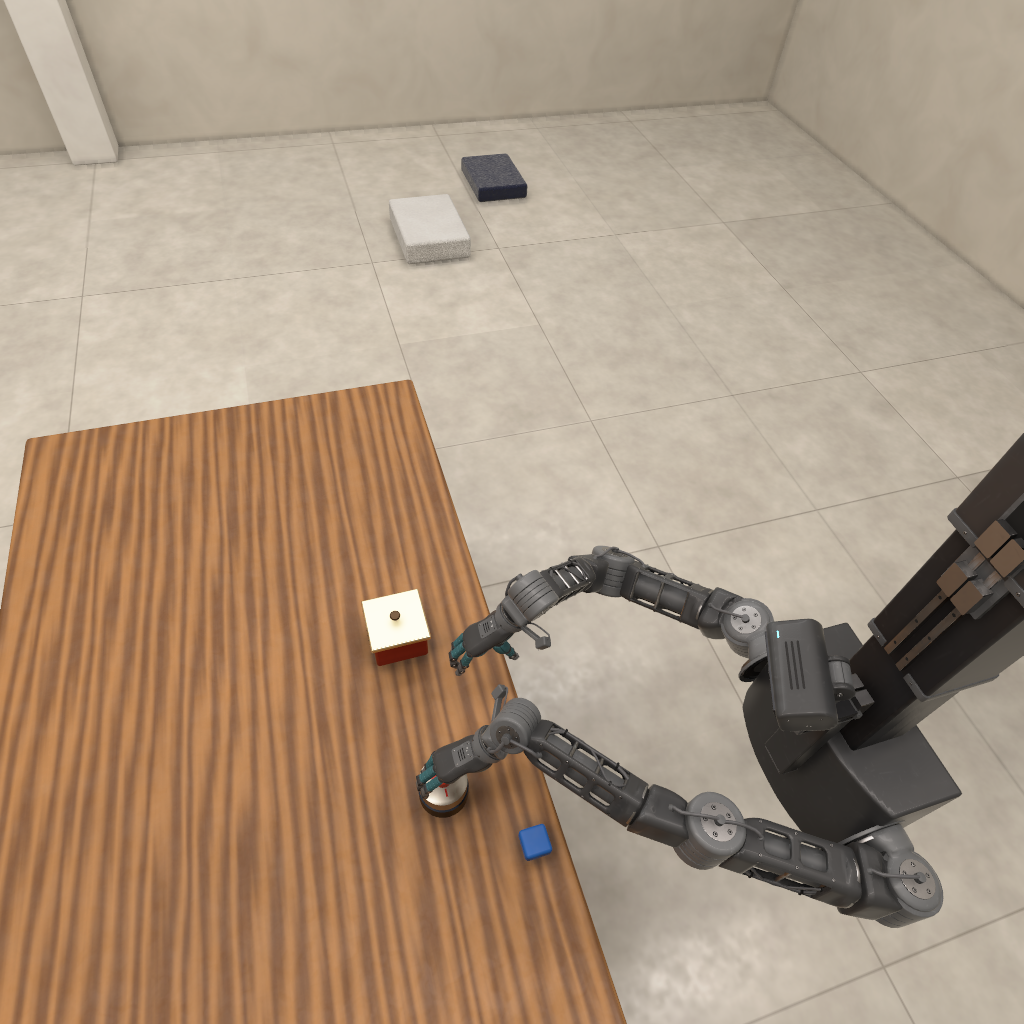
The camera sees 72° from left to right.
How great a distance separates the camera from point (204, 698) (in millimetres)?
1664

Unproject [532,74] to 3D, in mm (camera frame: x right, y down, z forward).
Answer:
(158, -3375, 5423)

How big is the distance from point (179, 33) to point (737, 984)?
5.874m

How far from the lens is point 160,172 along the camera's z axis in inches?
187.85

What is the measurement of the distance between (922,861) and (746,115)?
6351mm

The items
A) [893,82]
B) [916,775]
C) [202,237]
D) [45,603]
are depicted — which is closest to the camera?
[916,775]

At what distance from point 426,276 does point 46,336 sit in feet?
6.702

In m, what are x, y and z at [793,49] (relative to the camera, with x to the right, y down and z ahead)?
(2.305, -3.787, 5.756)

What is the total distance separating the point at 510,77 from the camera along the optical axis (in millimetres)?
5392

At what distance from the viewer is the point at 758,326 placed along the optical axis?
407.7 centimetres

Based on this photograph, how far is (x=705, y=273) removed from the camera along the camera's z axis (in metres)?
4.393

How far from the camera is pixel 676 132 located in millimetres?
5659

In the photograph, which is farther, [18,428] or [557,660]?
[18,428]

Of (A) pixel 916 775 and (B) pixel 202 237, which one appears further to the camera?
(B) pixel 202 237

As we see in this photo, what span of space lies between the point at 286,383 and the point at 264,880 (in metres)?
2.602

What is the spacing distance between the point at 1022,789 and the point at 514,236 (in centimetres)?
386.8

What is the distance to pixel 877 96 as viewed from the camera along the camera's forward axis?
506.9 centimetres

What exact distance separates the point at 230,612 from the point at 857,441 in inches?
120.16

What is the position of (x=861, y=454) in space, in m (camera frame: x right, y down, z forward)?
(1.721, -0.283, 3.462)

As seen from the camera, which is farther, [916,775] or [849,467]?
[849,467]

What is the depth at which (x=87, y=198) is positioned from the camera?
4.510m

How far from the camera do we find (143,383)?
3473 millimetres

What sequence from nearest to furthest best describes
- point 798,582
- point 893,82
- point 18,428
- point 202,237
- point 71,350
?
1. point 798,582
2. point 18,428
3. point 71,350
4. point 202,237
5. point 893,82
